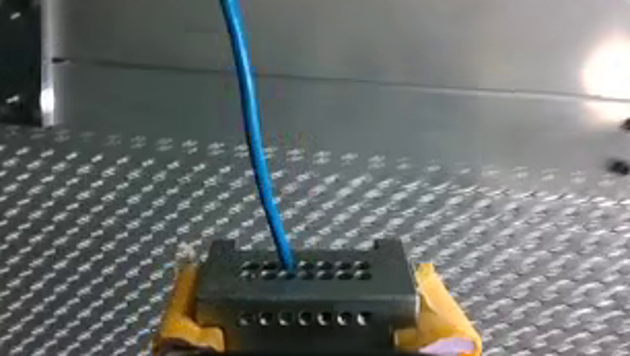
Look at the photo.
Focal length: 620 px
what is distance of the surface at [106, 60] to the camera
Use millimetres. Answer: 454 millimetres
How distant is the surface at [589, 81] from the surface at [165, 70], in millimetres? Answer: 294 millimetres
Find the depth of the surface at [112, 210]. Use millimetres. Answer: 480 millimetres
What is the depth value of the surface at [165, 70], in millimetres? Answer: 451 millimetres
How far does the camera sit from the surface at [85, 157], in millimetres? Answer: 472 millimetres
